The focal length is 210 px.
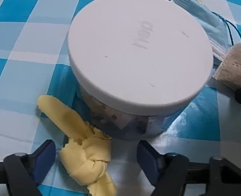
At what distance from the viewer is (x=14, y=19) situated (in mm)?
225

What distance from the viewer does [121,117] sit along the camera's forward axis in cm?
13.5

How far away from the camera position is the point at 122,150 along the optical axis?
0.17 meters

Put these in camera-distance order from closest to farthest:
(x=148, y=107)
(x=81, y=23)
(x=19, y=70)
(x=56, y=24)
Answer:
1. (x=148, y=107)
2. (x=81, y=23)
3. (x=19, y=70)
4. (x=56, y=24)

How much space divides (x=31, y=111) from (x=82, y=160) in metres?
0.07

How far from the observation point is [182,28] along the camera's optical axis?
0.14 meters

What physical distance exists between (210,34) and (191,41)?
0.09 m

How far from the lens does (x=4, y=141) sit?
159mm

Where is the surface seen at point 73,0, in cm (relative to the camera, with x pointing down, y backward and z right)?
(-12.6, -24.6, -5.8)

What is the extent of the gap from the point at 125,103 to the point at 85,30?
56 mm

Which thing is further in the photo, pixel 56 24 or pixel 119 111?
pixel 56 24

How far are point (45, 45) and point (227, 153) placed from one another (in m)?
0.21

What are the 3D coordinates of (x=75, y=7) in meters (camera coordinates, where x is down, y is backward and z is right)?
(-0.112, -0.239, -0.054)

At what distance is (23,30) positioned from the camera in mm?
217

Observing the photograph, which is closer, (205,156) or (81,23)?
(81,23)

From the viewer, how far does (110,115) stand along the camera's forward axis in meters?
0.14

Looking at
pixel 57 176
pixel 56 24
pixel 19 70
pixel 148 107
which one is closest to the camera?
pixel 148 107

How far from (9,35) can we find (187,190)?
9.60 inches

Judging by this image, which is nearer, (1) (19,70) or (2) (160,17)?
(2) (160,17)

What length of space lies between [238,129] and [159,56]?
0.416 feet

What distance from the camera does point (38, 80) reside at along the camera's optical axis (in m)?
0.19

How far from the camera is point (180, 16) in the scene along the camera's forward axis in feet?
0.47

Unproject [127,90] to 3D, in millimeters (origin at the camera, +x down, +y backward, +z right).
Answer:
(-4, -113, 3)
